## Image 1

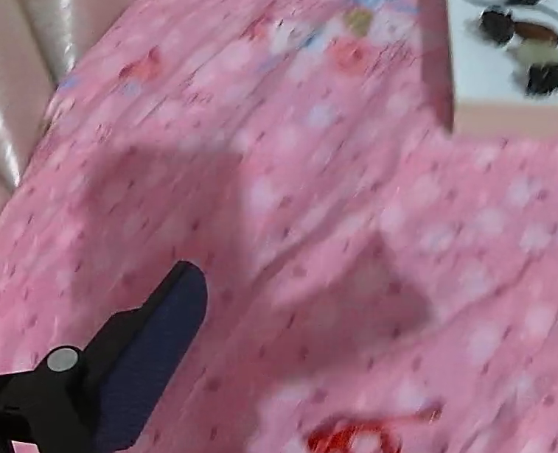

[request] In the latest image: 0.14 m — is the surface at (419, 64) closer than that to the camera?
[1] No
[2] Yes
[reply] 1
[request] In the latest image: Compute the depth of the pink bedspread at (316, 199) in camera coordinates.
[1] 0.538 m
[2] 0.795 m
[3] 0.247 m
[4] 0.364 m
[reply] 3
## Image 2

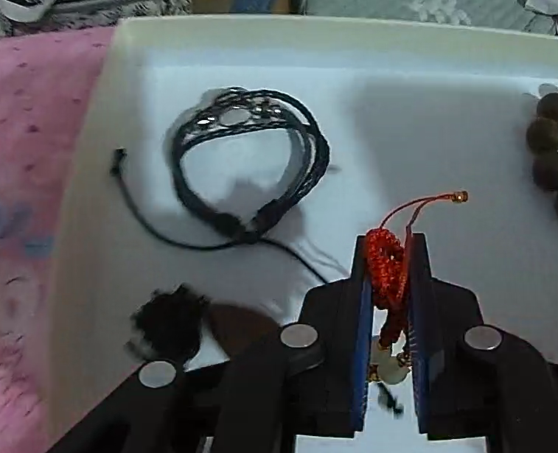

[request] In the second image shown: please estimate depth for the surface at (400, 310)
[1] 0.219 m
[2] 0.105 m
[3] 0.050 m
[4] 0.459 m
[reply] 2
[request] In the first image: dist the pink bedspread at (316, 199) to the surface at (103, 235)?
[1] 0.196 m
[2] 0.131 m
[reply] 2
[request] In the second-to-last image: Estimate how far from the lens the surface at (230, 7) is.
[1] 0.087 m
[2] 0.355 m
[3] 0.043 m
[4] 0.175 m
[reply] 2
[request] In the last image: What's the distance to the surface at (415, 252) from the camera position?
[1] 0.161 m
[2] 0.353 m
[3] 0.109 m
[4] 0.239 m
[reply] 3
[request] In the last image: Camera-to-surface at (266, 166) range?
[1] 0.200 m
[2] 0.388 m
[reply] 1
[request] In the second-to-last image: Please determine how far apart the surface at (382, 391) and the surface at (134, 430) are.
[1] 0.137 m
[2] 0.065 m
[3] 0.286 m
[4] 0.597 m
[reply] 1
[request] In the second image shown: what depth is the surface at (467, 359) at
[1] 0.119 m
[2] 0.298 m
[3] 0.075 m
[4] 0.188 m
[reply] 3
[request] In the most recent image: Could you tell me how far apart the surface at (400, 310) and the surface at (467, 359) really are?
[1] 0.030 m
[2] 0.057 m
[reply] 1
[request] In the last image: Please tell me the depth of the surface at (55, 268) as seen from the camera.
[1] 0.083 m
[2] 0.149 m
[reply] 2
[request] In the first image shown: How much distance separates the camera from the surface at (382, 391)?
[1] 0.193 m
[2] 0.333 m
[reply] 1
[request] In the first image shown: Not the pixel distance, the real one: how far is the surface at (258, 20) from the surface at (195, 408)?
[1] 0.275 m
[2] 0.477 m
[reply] 1
